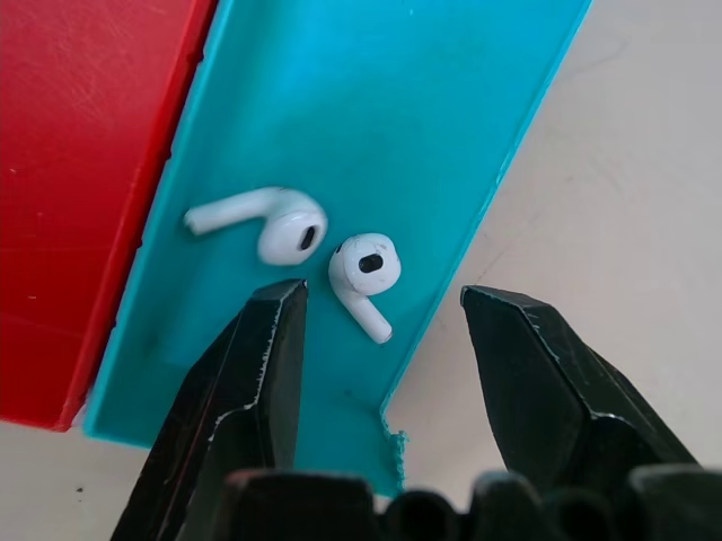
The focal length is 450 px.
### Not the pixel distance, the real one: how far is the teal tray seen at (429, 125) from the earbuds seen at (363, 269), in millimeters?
About 40 millimeters.

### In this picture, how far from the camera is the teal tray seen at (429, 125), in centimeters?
About 11.2 centimeters from the camera.

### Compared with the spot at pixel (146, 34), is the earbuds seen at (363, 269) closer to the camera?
No.

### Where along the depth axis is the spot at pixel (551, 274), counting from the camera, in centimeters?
Looks like 13.4 centimeters.

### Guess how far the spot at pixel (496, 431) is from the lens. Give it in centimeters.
I'd say 8.4 centimeters.

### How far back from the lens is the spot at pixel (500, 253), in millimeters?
Its depth is about 128 millimeters.

